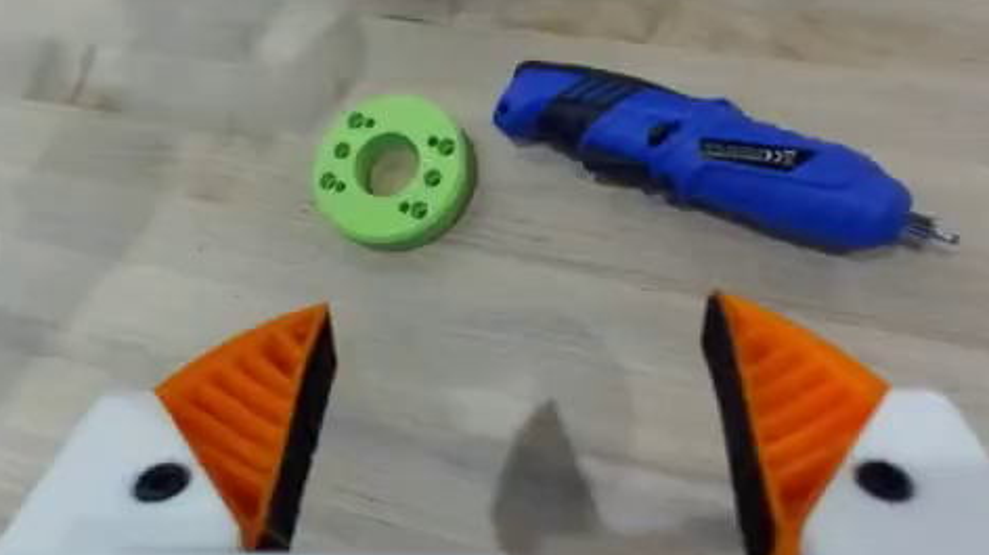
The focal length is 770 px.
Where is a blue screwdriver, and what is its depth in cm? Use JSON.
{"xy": [654, 139], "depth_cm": 37.1}
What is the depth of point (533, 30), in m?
0.445
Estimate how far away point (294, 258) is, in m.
0.437
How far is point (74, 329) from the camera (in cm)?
45.5
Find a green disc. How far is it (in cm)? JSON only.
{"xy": [399, 220], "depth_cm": 40.8}
